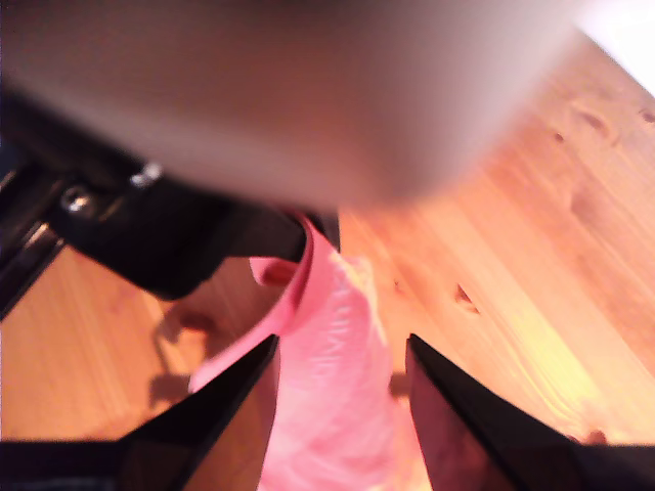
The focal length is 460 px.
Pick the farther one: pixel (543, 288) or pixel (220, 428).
Pixel (543, 288) is further away.
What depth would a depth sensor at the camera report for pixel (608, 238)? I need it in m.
I'd say 0.434 m.
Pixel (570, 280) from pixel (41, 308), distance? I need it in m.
I'd say 0.444 m.
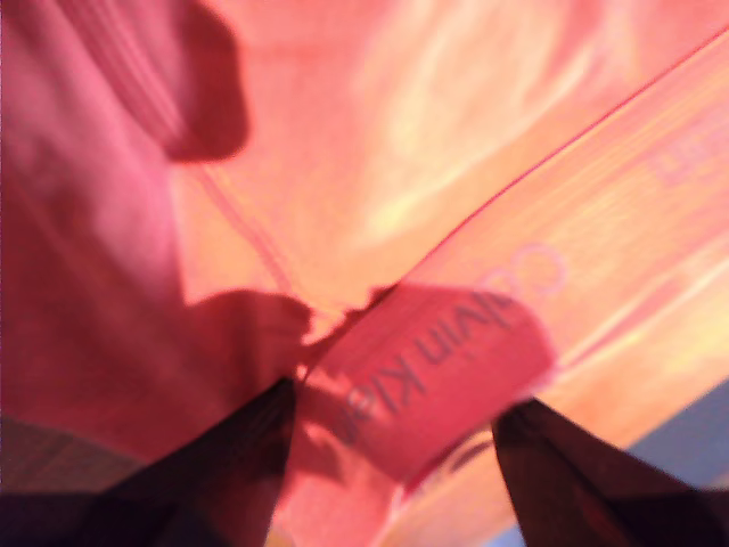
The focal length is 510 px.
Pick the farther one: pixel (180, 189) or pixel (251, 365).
Pixel (251, 365) is further away.
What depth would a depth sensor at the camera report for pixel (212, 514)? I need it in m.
I'd say 0.085 m.
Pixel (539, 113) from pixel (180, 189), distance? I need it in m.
I'd say 0.076 m.
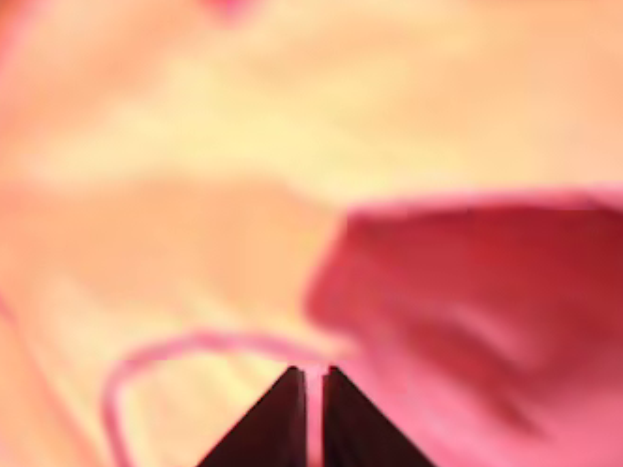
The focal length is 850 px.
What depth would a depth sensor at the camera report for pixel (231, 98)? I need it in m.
I'd say 0.211 m.
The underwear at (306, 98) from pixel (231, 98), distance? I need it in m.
I'd say 0.020 m.
